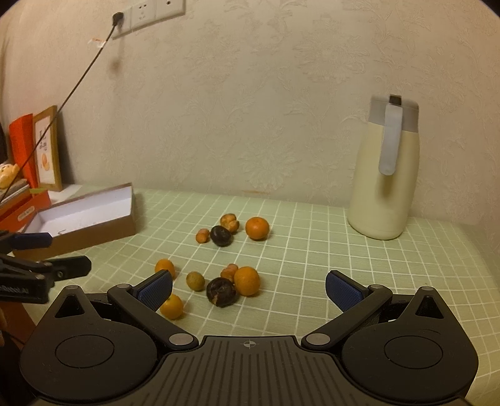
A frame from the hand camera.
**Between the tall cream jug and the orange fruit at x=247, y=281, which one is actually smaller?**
The orange fruit.

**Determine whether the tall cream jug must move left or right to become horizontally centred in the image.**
Left.

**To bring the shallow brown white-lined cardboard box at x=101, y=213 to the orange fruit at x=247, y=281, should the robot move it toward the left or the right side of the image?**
Right.

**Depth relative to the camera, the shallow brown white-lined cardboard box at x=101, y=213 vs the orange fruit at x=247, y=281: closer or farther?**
Farther.

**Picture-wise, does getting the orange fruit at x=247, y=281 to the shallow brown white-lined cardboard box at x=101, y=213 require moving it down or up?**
Up.

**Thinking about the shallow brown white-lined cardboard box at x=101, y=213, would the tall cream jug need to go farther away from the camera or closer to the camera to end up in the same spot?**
Farther.

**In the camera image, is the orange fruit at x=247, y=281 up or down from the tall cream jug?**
Down.

